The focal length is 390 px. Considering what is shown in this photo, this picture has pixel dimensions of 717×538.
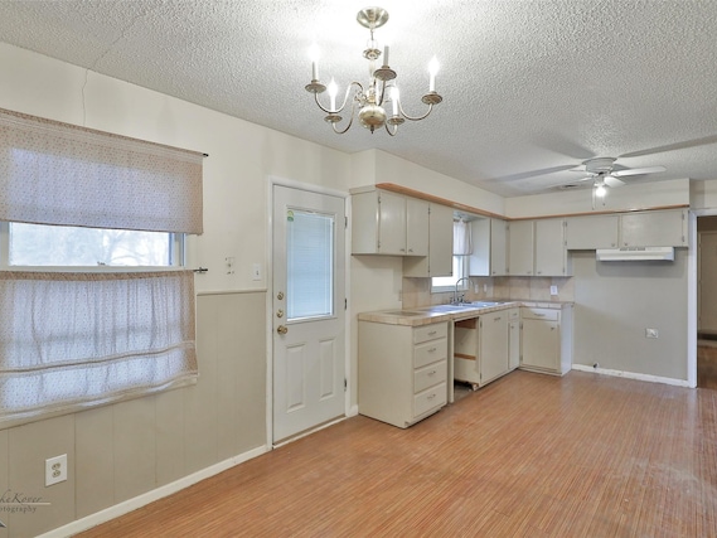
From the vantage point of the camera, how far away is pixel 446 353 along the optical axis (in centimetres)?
376

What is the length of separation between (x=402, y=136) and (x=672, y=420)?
3.52 metres

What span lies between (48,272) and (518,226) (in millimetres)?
5459

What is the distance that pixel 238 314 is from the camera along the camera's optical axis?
270 centimetres

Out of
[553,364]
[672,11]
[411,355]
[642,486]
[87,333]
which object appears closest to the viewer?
[672,11]

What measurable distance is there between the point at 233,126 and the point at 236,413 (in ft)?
6.62

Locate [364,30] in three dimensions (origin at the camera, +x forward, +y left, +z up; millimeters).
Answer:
(1718, -26, 1060)

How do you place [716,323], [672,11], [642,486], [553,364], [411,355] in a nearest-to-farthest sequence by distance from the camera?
[672,11] → [642,486] → [411,355] → [553,364] → [716,323]

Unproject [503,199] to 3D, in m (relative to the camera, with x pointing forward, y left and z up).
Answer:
(5.72, -2.12, 1.02)

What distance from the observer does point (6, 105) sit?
1786 millimetres

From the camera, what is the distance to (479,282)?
568cm

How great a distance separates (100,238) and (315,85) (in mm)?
1518

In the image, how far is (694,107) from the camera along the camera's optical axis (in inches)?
99.9

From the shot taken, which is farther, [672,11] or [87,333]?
[87,333]

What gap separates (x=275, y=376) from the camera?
9.65 ft

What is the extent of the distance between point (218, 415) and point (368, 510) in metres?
1.14

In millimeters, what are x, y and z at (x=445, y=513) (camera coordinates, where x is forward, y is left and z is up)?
(2191, -488, -1380)

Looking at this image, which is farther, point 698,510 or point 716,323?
point 716,323

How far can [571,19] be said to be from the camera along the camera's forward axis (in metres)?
1.65

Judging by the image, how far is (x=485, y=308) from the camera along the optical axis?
14.4 ft

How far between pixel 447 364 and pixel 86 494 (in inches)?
115

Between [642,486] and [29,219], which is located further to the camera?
[642,486]

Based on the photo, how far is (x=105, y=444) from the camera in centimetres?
208
